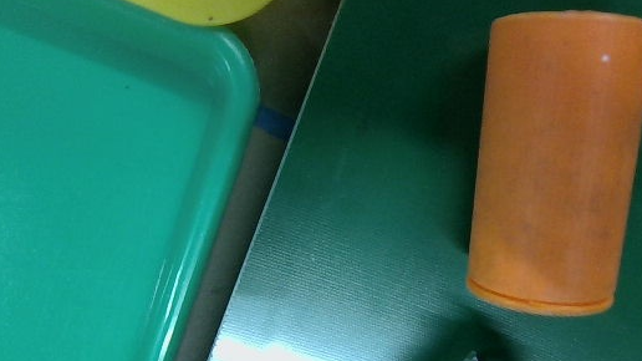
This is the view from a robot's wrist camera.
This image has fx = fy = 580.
the orange cylinder at pixel (567, 75) depth estimate - 14.7 cm
the orange cylinder at pixel (567, 75) major axis length - 7.9 cm
the orange cylinder at pixel (567, 75) breadth - 4.3 cm
